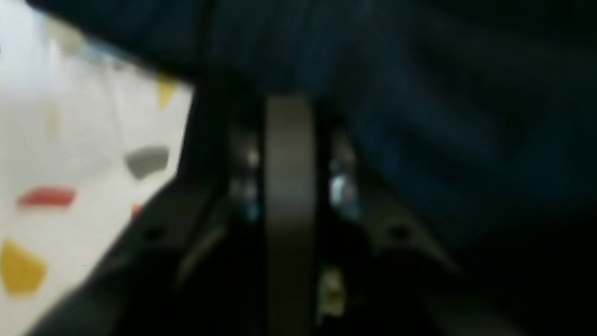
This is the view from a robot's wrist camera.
Prompt: Depth-wise, the point at column 434, row 150 or the point at column 143, row 253: which comes first?
Response: The point at column 143, row 253 is closer.

Prompt: Work out how far the point at column 180, row 157 is from the camera's viewpoint.
Response: Depth: 14.1cm.

Prompt: Can you tell how far the point at column 531, row 81 is from the camera?
Response: About 12.6cm from the camera.

